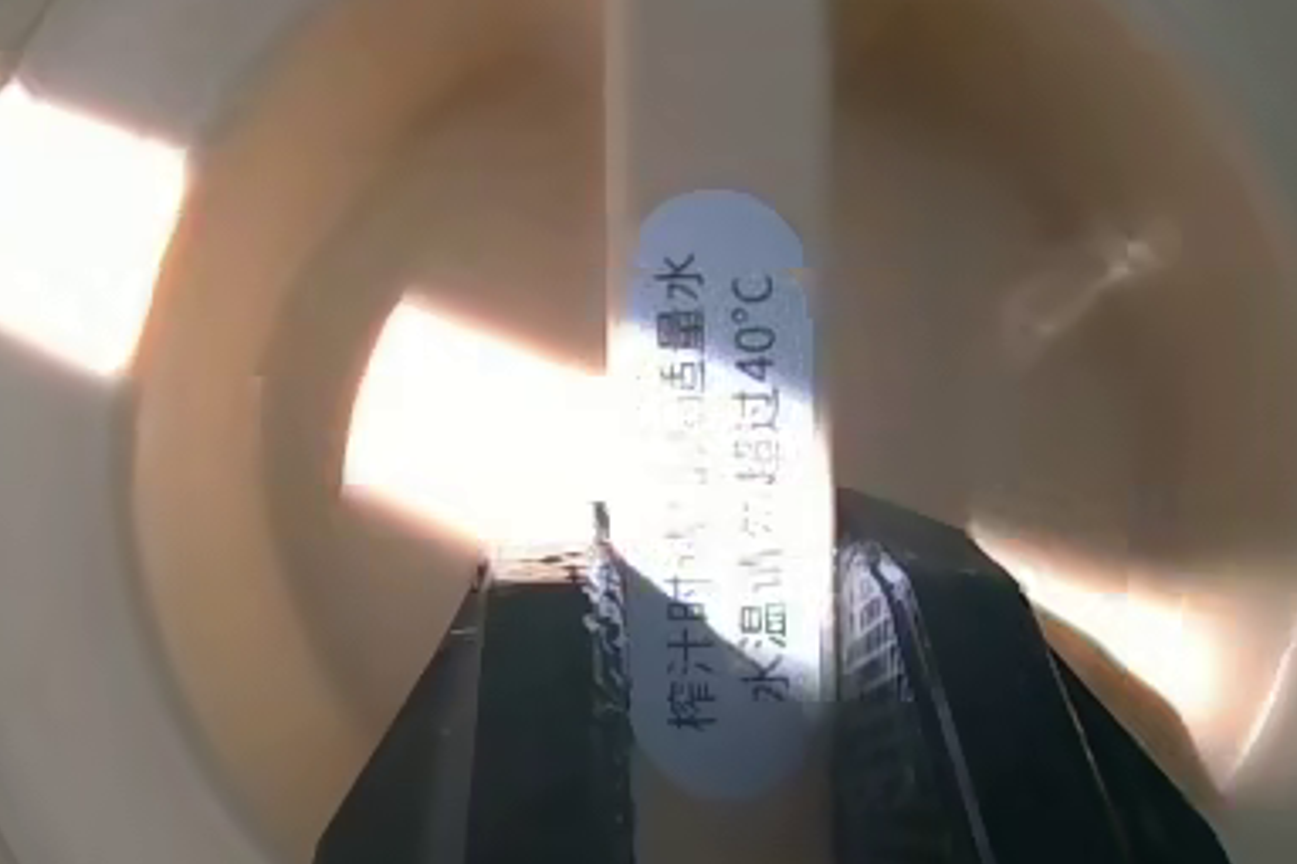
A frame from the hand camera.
1. Length of the small white oval sticker (longest side) (metres)? No need to be exact.
0.04 metres
2. In this image, is the small white oval sticker narrower than 0.03 metres? True or false?
true
3. What depth does the camera see the small white oval sticker at (metres)? No need to be exact.
0.09 metres
4. what depth is the pale-yellow round lid at
[metres] No need to be exact.
0.11 metres
